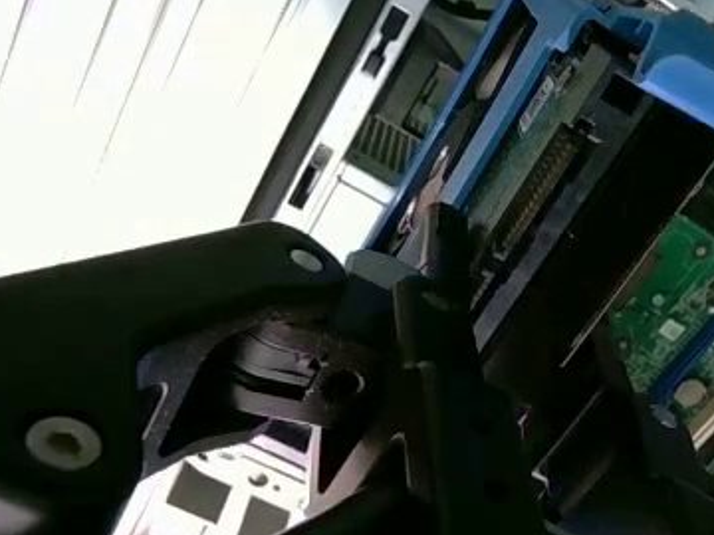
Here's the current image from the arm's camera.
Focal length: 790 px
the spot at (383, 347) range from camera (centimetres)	10.9
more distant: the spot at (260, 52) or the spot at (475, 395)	spot at (260, 52)
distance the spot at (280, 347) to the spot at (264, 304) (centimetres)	0.9
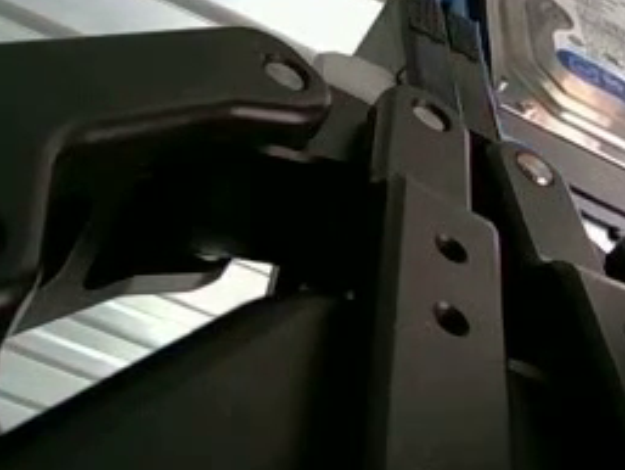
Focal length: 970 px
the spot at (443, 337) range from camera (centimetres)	8.3
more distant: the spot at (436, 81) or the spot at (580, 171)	spot at (580, 171)
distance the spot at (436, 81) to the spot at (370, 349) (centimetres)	7.0
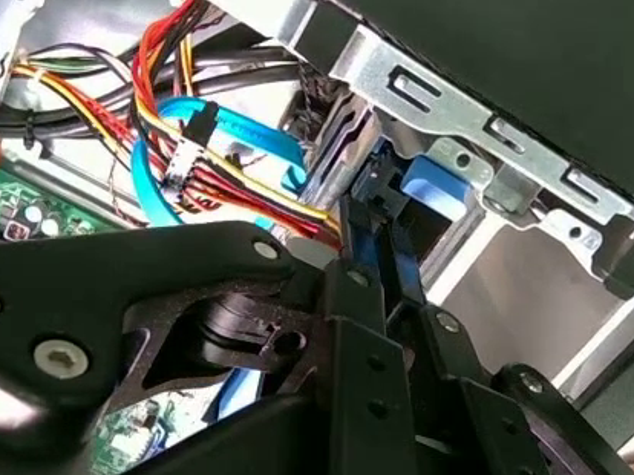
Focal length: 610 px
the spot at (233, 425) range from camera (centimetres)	7.9
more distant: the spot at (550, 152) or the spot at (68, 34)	spot at (68, 34)
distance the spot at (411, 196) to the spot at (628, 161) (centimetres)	5.0
